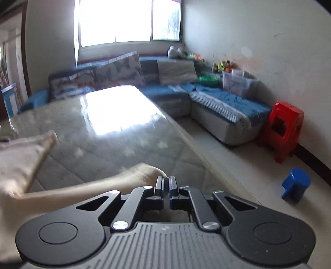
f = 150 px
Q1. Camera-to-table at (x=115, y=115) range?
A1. 0.39 meters

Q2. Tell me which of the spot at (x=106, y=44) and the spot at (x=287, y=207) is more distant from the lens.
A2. the spot at (x=106, y=44)

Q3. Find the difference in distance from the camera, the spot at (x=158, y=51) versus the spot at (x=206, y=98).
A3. 1.09 meters

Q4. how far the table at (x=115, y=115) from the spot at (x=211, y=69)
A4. 2.19 meters

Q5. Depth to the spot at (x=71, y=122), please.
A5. 0.37 meters

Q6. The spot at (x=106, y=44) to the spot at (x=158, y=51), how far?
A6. 1.03 meters

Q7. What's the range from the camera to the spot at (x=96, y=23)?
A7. 1.92 meters

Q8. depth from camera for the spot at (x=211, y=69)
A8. 2.10 meters

